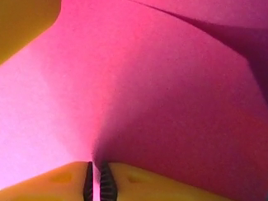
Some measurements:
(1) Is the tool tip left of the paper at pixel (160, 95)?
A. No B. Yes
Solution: B
